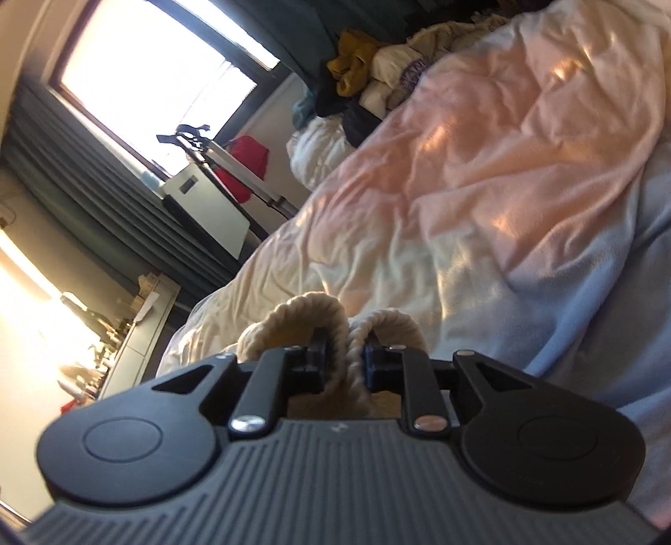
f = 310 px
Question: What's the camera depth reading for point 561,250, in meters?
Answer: 0.165 m

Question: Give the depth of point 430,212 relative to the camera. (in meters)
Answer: 0.295 m

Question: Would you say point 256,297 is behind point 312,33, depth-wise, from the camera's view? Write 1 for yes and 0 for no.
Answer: 0

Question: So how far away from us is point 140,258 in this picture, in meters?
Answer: 1.750 m

